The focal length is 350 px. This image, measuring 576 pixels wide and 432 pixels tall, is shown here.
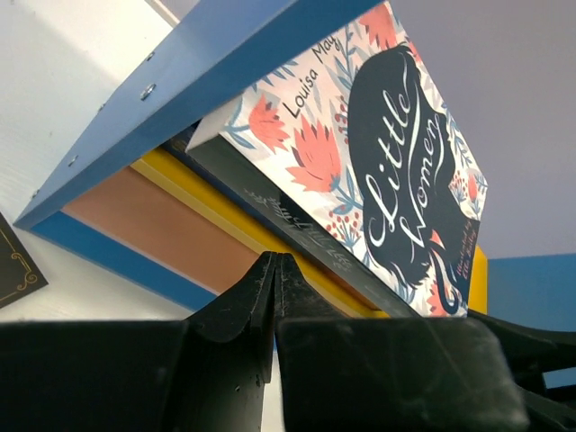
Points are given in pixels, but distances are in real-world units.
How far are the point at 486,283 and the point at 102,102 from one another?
22.35 inches

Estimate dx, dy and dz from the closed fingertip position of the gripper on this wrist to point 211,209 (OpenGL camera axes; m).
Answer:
(-0.036, 0.023, -0.040)

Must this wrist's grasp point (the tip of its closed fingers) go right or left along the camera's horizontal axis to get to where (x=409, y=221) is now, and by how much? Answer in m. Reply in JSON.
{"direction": "right", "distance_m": 0.068}

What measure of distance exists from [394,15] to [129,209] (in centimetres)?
23.5

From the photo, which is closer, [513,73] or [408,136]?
[408,136]

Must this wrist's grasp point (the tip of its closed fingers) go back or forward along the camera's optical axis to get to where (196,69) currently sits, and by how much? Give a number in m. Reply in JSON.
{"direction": "back", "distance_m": 0.025}

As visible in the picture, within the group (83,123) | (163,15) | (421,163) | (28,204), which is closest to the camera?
(421,163)

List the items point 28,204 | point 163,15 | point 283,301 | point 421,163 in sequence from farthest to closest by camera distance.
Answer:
point 163,15 → point 28,204 → point 421,163 → point 283,301

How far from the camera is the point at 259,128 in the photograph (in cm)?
12.3

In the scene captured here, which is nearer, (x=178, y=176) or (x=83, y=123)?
(x=178, y=176)

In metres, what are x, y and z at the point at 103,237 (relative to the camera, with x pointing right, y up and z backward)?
(-0.210, -0.018, -0.394)

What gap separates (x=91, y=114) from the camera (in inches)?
16.21

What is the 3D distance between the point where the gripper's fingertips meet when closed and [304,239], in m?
0.016

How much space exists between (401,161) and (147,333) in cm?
17.2

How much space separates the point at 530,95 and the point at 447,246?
37.4 cm

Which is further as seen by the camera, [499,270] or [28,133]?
[499,270]

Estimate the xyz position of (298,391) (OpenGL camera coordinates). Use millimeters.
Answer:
(1, -14, -30)

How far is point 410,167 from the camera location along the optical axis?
191mm

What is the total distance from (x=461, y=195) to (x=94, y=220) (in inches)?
10.54

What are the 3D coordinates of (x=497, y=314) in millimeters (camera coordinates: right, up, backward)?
(281, -127, -475)

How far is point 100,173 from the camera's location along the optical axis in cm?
18.7

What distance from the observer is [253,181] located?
0.130m

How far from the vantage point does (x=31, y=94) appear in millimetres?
370

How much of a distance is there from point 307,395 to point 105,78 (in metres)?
0.499

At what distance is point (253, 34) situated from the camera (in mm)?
96

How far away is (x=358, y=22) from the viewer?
0.542 ft

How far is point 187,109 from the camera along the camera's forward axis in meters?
0.127
